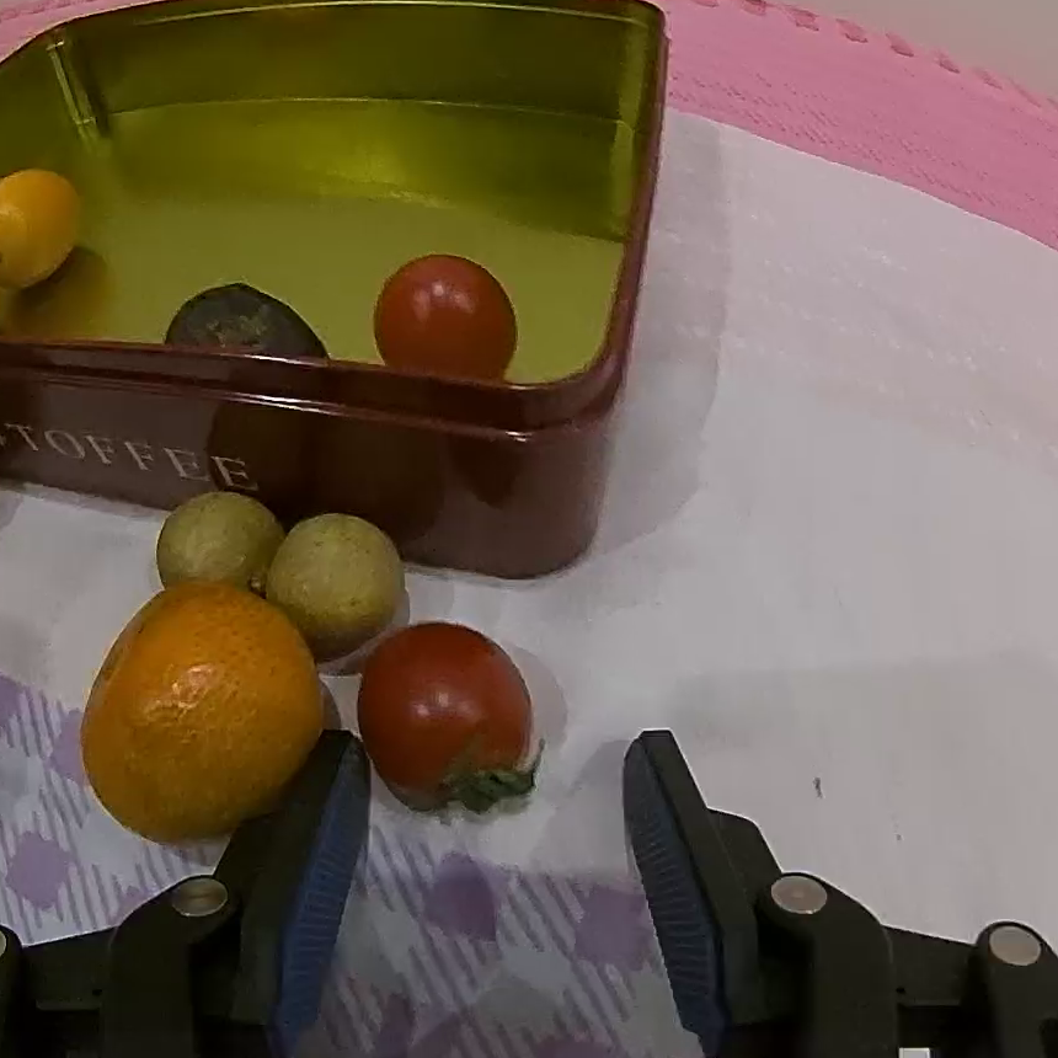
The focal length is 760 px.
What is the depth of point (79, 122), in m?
0.240
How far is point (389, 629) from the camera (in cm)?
13.8
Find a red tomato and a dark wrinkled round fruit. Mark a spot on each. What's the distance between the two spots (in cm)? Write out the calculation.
Red tomato: at (444, 314), depth: about 14.3 cm
Dark wrinkled round fruit: at (233, 314), depth: about 14.7 cm
Difference in the image plane: about 4.5 cm
Depth difference = 14.7 - 14.3 = 0.4 cm
Distance = sqrt(difference in the image plane^2 + depth difference^2) = sqrt(4.5^2 + 0.4^2) = 4.5 cm
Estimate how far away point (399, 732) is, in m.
0.109
